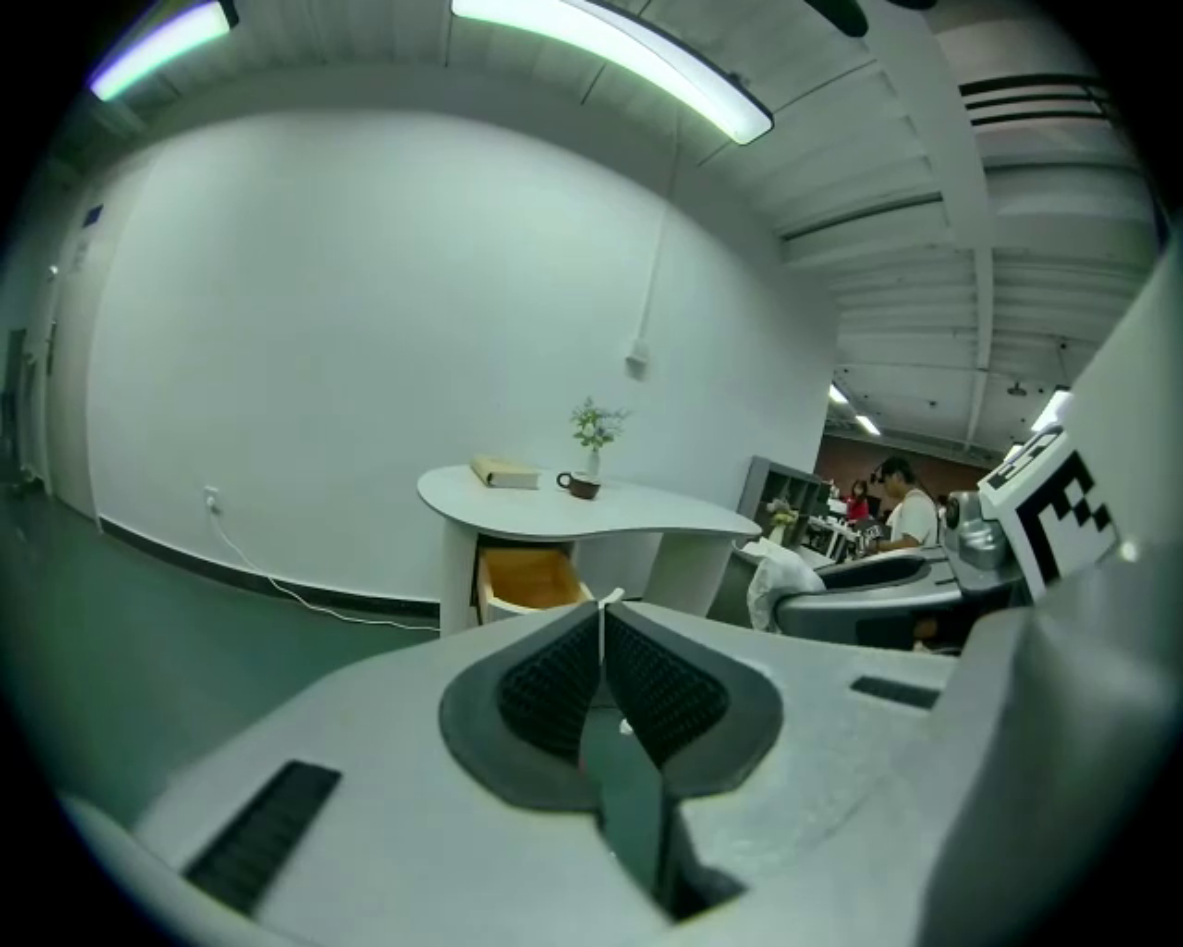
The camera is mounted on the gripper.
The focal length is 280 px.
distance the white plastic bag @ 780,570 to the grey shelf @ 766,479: 173.2 cm.
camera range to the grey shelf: 159.1 cm.
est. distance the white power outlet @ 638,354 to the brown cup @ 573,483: 69.1 cm.
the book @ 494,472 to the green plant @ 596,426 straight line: 36.0 cm.
